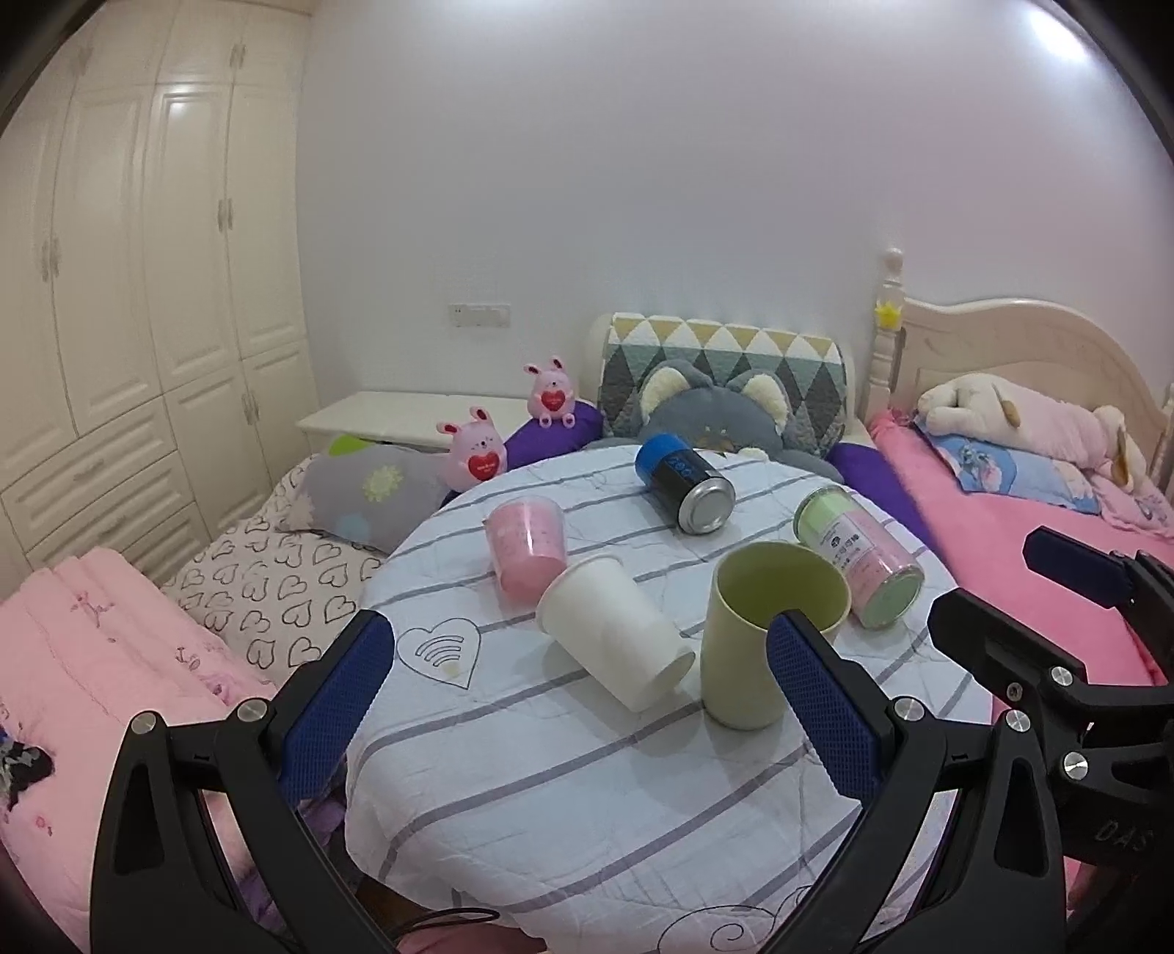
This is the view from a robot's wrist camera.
- Shifting my gaze from the green cup seen at (768, 577) to the heart drawing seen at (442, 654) in this shot, do my eyes move right or left?
- Left.
- Leave the leftmost of the two items and take the other. Which one gets taken, the green cup seen at (768, 577) or the heart drawing?
- The green cup.
